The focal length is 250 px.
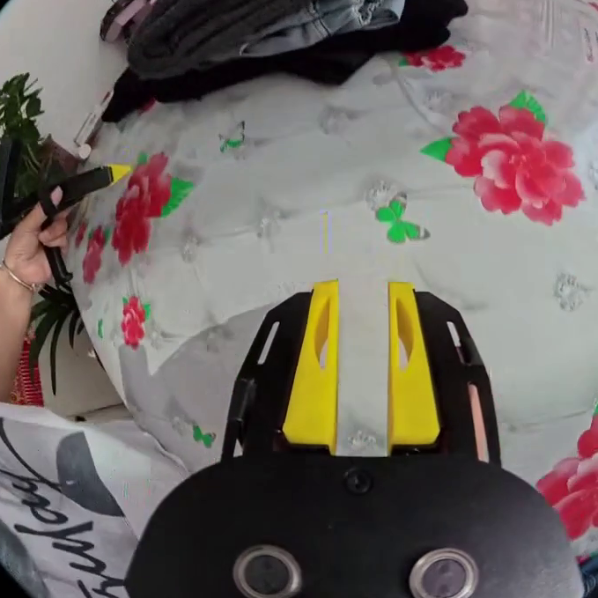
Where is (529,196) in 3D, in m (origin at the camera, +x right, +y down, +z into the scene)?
(0.227, -0.105, 0.162)

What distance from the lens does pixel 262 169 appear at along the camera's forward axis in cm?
30.3

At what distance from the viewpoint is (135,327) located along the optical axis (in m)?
0.396

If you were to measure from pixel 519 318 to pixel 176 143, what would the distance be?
23.67 inches

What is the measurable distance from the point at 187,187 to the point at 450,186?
0.383 m

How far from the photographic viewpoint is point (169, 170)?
401 millimetres

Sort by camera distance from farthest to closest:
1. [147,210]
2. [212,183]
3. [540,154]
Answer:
[147,210] → [212,183] → [540,154]

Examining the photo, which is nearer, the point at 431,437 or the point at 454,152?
the point at 431,437

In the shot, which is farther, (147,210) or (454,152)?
(147,210)

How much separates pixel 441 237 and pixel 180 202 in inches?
15.10

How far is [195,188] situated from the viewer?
35.7cm

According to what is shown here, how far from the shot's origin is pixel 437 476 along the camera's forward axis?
0.132 ft

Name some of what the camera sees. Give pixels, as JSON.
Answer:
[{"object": "green plant", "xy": [9, 124]}]

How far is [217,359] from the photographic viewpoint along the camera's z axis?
1.003ft

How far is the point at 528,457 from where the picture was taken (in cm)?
14.5

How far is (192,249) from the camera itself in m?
0.344

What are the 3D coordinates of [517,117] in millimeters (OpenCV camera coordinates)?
(243, -217, 162)

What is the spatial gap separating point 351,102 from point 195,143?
0.922 feet
